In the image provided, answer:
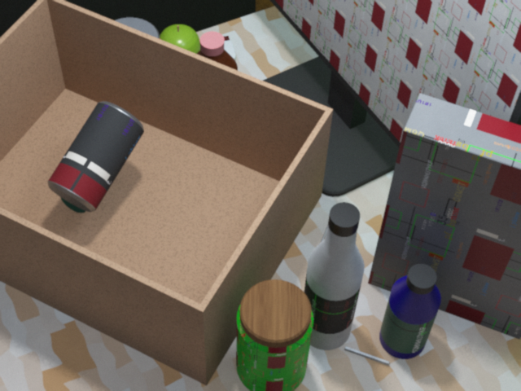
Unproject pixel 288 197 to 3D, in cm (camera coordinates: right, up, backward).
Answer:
(3.1, -0.2, -104.3)

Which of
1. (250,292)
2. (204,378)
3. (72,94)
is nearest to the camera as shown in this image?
(250,292)

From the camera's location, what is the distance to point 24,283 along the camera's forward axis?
1086 millimetres

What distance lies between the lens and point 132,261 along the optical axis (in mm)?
1136

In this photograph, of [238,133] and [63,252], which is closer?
[63,252]

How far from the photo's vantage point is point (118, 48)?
117.1cm

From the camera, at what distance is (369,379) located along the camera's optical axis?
105.6 centimetres

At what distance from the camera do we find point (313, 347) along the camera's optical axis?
3.536 feet

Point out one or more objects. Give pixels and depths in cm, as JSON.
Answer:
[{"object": "jar", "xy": [273, 336], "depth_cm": 93.5}]

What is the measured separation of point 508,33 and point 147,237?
514 mm

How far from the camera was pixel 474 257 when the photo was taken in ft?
3.296

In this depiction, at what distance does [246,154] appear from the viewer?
1.206m

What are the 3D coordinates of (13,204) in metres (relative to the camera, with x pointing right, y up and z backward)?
(-0.314, -0.011, -1.182)

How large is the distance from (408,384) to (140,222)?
1.257ft

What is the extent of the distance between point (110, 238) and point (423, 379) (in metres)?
0.415

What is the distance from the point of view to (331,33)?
3.841ft

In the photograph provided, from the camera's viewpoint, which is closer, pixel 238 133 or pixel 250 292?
pixel 250 292

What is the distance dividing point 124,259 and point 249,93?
0.253 m
